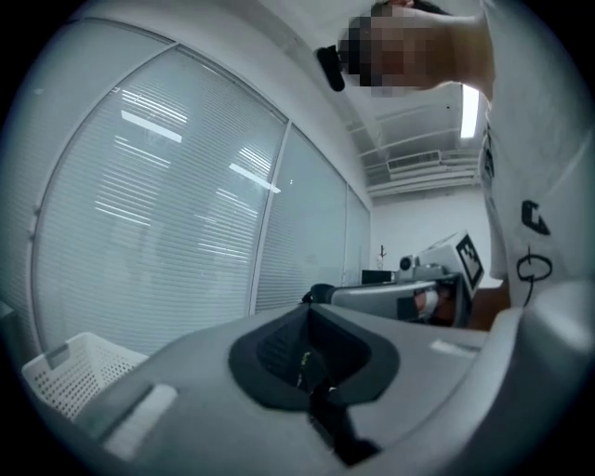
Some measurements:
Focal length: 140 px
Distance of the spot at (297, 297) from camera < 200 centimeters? yes
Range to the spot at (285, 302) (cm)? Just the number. 94
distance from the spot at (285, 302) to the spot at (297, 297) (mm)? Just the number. 116
